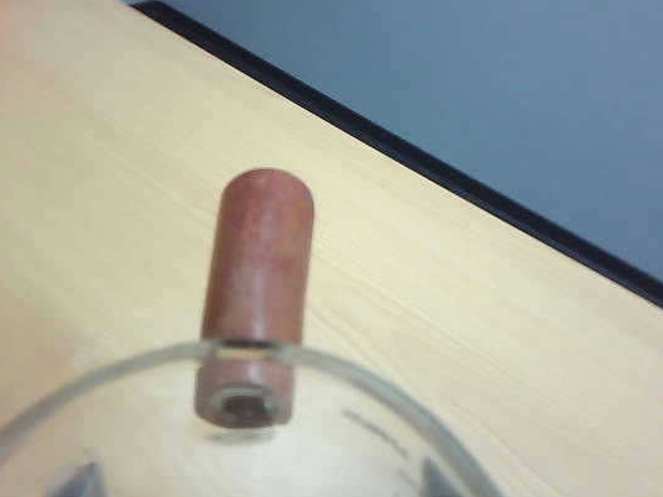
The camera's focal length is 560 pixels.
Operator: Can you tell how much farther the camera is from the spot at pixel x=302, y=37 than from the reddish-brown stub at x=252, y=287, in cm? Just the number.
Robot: 184.1
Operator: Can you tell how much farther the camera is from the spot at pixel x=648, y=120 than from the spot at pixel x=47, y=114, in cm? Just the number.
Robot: 78.0
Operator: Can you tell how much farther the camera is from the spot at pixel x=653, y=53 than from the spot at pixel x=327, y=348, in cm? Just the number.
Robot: 84.8
